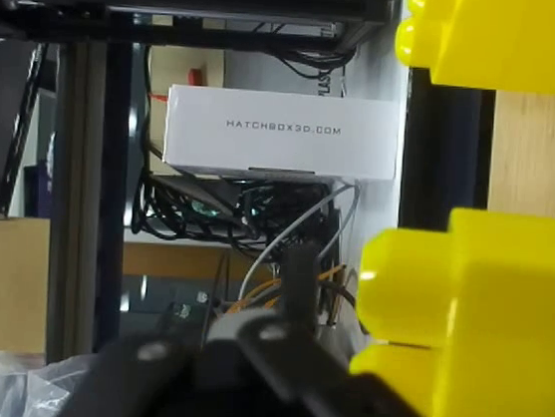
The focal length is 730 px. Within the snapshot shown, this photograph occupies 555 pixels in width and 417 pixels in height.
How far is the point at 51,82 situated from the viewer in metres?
1.347

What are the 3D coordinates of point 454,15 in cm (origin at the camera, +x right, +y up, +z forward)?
(9.0, 9.7, 36.1)

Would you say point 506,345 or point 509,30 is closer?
point 506,345

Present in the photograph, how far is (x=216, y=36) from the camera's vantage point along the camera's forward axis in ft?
3.516

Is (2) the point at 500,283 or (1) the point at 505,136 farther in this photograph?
(1) the point at 505,136

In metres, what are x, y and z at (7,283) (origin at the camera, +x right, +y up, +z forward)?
(-0.451, -0.126, 1.285)

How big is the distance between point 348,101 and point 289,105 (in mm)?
56

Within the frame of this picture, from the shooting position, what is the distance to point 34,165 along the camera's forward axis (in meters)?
1.392

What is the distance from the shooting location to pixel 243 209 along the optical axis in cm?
131.3

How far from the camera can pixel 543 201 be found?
0.433 meters

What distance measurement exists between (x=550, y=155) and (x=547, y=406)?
305 millimetres

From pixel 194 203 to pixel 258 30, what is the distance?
1.361 ft

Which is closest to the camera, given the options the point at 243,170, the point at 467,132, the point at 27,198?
the point at 467,132

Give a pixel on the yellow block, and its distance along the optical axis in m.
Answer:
(533, 323), 0.148 m

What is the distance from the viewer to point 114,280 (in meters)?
1.362

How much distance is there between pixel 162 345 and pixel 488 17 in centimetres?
29.8

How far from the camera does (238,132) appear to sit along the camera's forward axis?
686 mm

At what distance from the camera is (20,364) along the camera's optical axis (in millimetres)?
1325
